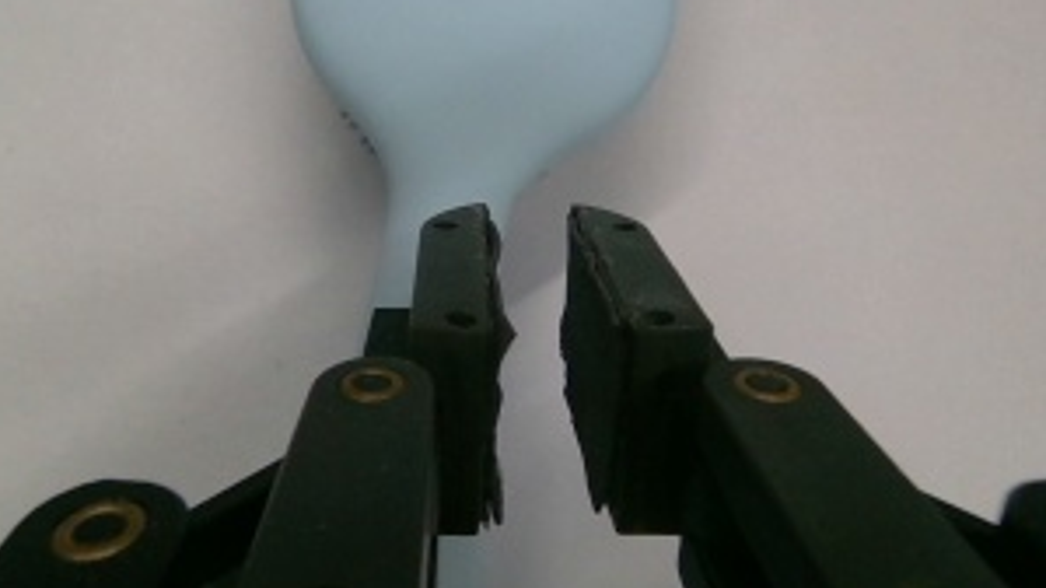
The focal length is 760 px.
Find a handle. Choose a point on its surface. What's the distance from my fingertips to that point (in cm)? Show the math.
Where the fingertips would meet: at (547, 286), depth ~ 11.2 cm
Handle: at (397, 246), depth ~ 11.8 cm
Ahead = object depth - fingertip depth = 11.8 - 11.2 = 0.6 cm
Right of the fingertips ~ -2.3 cm
Down from the fingertips ~ -0.6 cm
Total distance = sqrt(ahead**2 + right**2 + down**2) = sqrt(0.6**2 + (-2.3)**2 + (-0.6)**2) = 2.5 cm
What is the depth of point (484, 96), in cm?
13.0
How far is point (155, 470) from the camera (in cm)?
13.7
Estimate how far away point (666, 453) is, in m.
0.080
